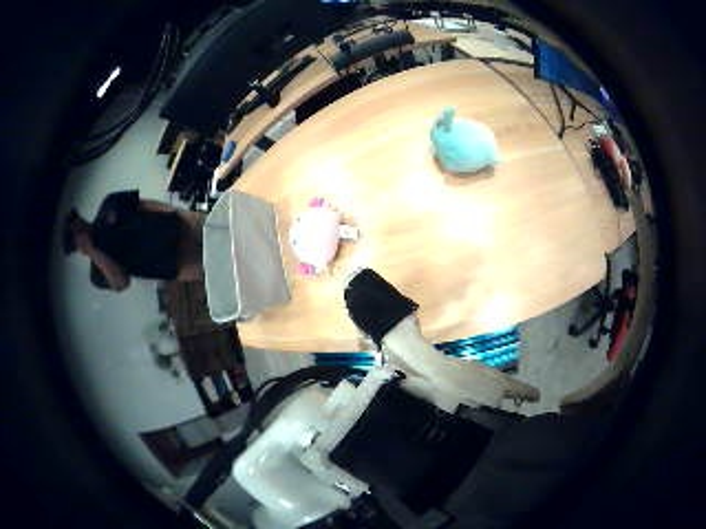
pixel x=360, y=195 farther than pixel x=420, y=294 by ... 6 centimeters
teal plush toy position in the image ... x=462, y=144
distance camera to pixel x=290, y=263 ... 47 centimeters
